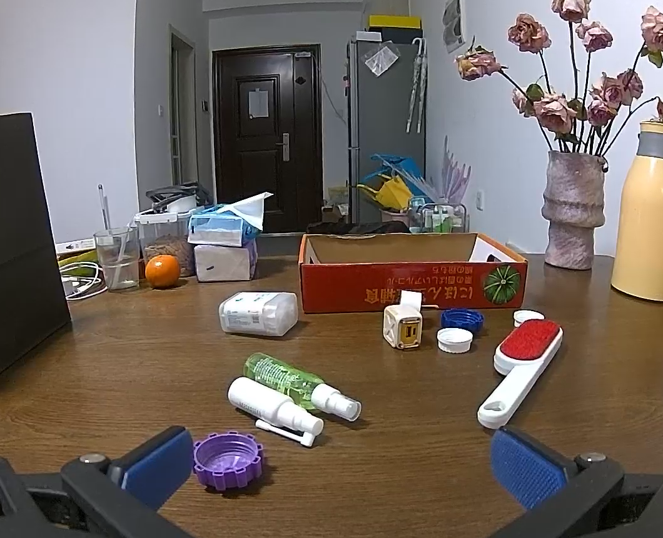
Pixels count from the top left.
Prompt: Depth of the white packet at x=259, y=313 from the viewer?
A. 14.2 inches
B. 34.0 inches
C. 22.0 inches
Response: C.

Prompt: Say the depth of the orange at x=162, y=270.
A. 8.1 inches
B. 15.8 inches
C. 60.3 inches
D. 30.9 inches
Response: D.

Prompt: the green spray bottle at x=299, y=383 or the small cream cube at x=404, y=328 nearer to camera
A. the small cream cube
B. the green spray bottle
Response: B.

Prompt: Distance from camera to the red cardboard box at x=412, y=280: does it exceed 39 inches?
A. No
B. Yes
Response: A.

Prompt: Which is closest to the camera between the white-and-red lint brush at x=521, y=370 and the purple cap at x=229, y=461?
A. the purple cap
B. the white-and-red lint brush
Response: A.

Prompt: I wonder if the white spray bottle at x=274, y=411 is further away from the camera than point x=25, y=58.
A. Yes
B. No
Response: B.

